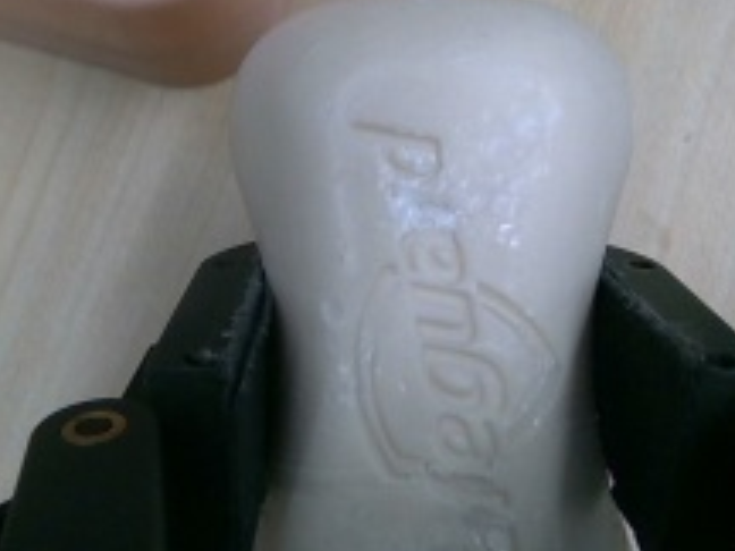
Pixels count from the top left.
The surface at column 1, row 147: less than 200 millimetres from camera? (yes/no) yes
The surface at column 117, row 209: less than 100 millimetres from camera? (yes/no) no
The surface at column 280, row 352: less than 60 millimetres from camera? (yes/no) no
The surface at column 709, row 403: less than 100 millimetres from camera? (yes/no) yes
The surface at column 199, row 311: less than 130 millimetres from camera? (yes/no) yes
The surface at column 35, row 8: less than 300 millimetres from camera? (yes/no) yes
